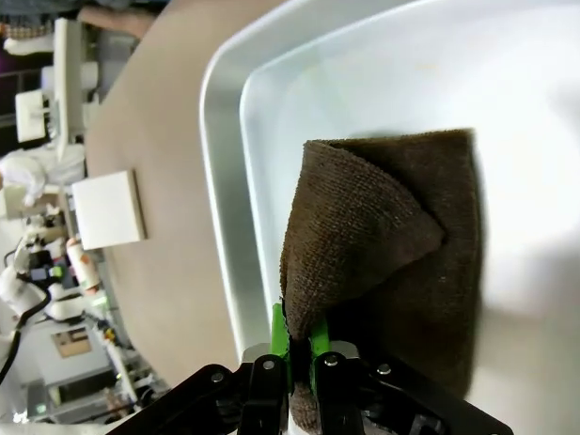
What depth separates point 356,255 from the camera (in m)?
0.125

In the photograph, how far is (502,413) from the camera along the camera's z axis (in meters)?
0.126

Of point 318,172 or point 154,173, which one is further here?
point 154,173

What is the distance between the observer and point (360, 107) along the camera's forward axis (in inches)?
6.47

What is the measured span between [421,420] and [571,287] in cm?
8.2

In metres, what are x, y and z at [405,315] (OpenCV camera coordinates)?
(0.051, 0.043, 0.141)

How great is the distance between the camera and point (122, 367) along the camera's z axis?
200.8 centimetres

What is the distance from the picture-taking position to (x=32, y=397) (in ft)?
12.286

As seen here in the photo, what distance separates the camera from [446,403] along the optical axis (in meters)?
0.078

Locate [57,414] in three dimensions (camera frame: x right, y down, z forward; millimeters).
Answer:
(-3342, 2841, 3529)

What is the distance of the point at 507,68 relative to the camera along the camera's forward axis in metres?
0.106

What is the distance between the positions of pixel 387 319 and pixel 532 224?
75 mm

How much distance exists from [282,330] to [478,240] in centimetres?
8.9

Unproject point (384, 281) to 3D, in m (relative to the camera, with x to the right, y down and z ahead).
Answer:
(0.040, 0.027, 0.140)

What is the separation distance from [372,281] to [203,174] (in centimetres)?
21.3

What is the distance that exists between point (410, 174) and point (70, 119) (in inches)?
65.96

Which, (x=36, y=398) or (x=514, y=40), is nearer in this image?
(x=514, y=40)

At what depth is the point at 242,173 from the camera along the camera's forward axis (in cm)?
24.1

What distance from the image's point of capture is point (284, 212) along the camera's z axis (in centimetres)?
22.4

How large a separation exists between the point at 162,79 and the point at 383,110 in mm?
284

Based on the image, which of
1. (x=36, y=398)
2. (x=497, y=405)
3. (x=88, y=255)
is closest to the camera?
(x=497, y=405)

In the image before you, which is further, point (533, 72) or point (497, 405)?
point (497, 405)

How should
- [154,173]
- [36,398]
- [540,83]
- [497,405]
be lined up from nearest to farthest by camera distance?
[540,83]
[497,405]
[154,173]
[36,398]
